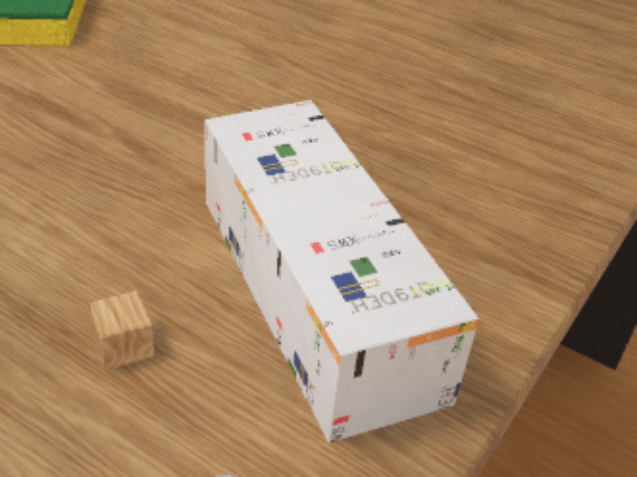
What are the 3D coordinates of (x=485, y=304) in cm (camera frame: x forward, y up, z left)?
(51.4, -3.8, -9.6)

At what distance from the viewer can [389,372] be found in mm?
412

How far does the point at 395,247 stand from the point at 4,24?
422 millimetres

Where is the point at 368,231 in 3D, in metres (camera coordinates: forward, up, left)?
(0.452, 0.004, -0.025)

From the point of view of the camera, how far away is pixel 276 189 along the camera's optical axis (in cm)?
47.2

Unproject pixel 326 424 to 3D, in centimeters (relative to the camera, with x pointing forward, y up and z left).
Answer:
(42.9, -9.1, -0.3)

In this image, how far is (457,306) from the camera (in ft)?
1.366

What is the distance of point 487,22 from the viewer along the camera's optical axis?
77.9 cm

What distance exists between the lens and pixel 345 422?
0.426m

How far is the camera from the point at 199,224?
0.547m

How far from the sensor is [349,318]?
15.94 inches

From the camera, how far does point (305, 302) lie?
41.8cm

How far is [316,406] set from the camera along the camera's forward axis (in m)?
0.437
